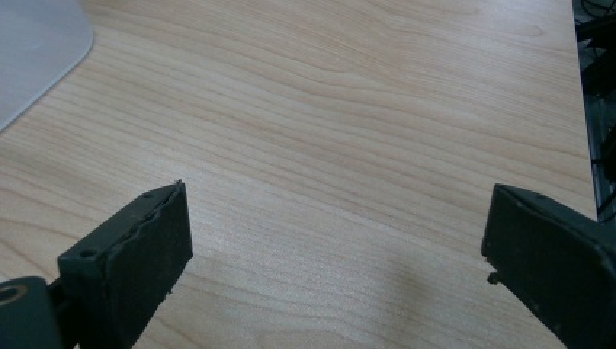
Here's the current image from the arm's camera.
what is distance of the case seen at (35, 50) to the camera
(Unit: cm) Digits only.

15.1

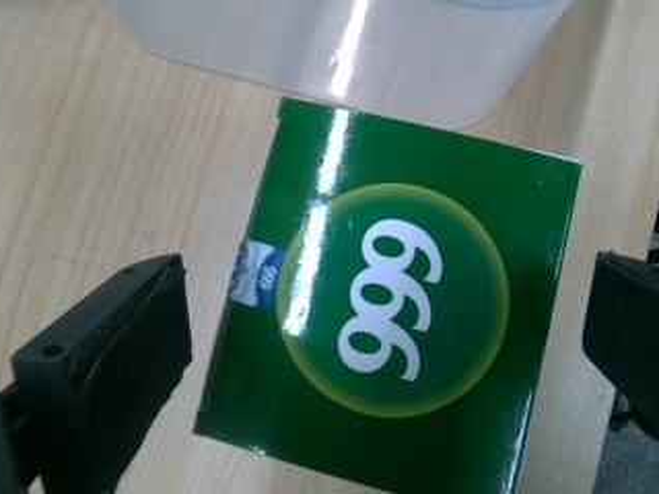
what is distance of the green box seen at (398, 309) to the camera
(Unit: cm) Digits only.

10.5

